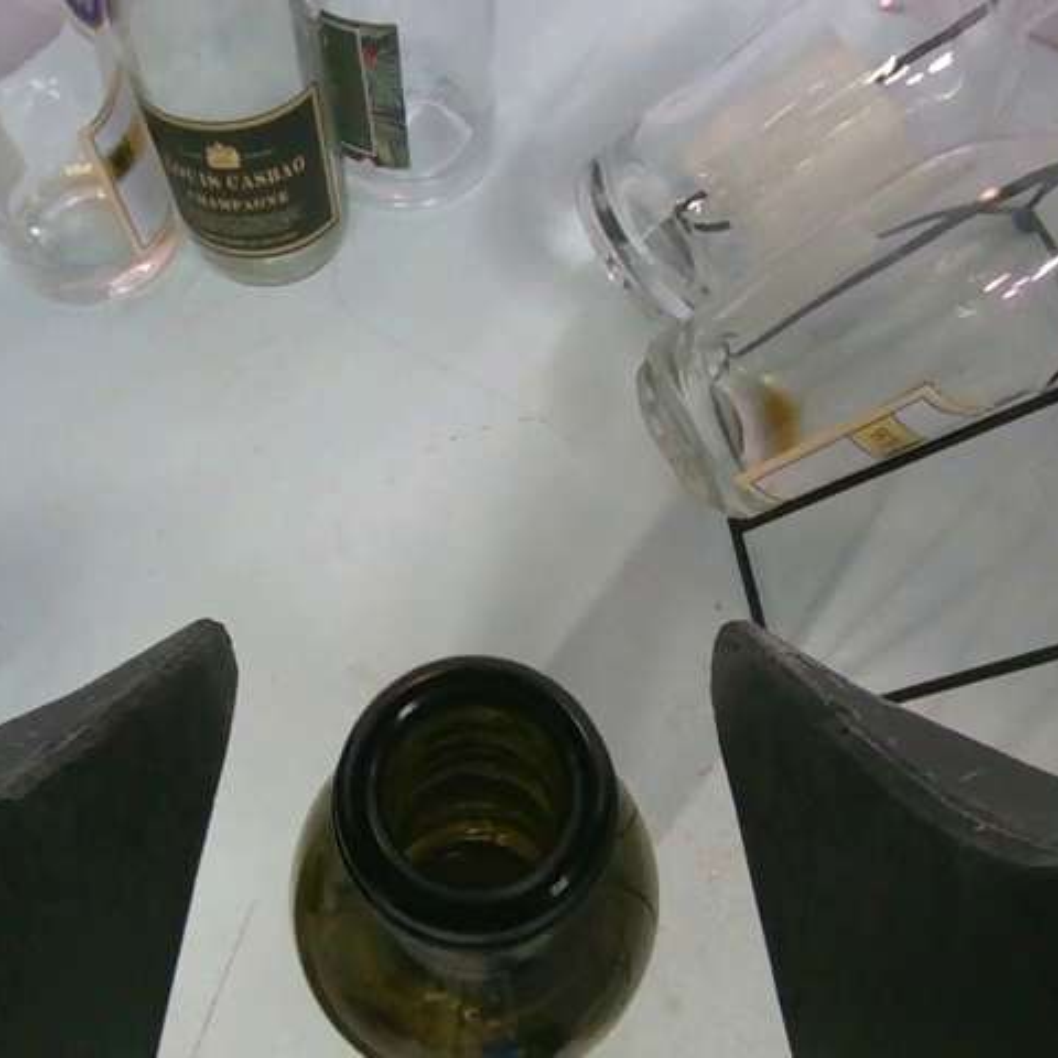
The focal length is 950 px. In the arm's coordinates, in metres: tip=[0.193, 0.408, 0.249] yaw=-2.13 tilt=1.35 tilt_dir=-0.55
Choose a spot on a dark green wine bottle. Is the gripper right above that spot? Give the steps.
Dark green wine bottle: pixel (441, 787)
Going straight down, the gripper lands at: (496, 858)
Gap right in the picture ≈ -0.001 m
Gap up in the picture ≈ -0.028 m, ignoring height (the point only appears above the landing spot because of the viewpoint)
Picture right, in the arm's axes = (cos(yaw), sin(yaw)) = (cos(-2.13), sin(-2.13)) = (-0.531, -0.848)
Picture up, in the arm's axes = (-sin(yaw), cos(yaw)) = (0.848, -0.531)
Move = gap right × picture right + gap up × picture up = -0.001 × (-0.531, -0.848) + (-0.028) × (0.848, -0.531) = (-0.023, 0.016) m
Target = tip + move = (0.193, 0.408) + (-0.023, 0.016) = (0.170, 0.424) m
Length of the move = √((-0.023)² + 0.016²) = 0.028 m
Lined up (within 0.02 m)? 0.028 ≥ 0.02, so no
